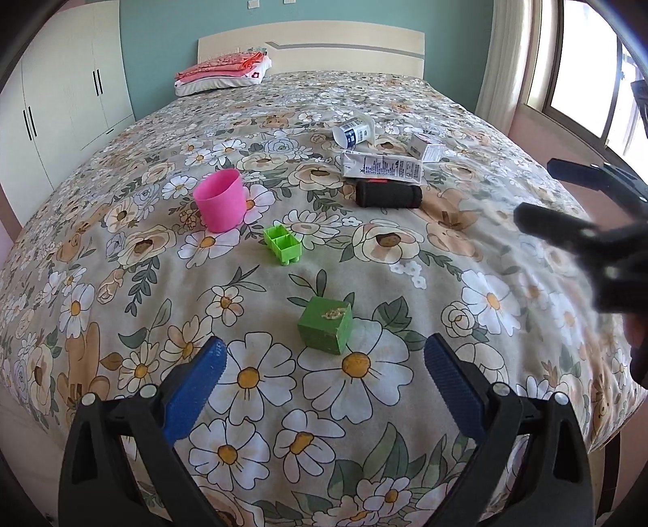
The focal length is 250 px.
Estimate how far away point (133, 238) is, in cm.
26.9
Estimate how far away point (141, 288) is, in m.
0.216
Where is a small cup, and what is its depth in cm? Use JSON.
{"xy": [219, 196], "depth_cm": 24.5}
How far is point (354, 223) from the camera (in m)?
0.278
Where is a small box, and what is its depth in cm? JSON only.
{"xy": [424, 147], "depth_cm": 39.4}
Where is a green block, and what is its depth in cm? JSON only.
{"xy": [325, 324], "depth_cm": 16.5}
